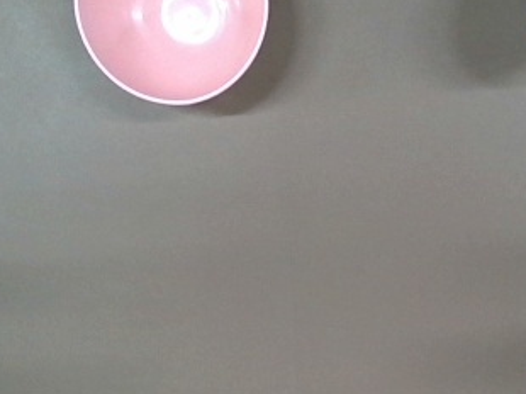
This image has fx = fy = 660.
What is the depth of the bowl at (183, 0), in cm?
46.1
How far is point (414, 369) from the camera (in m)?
0.557
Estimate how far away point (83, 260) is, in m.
0.551
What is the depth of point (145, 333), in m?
0.561
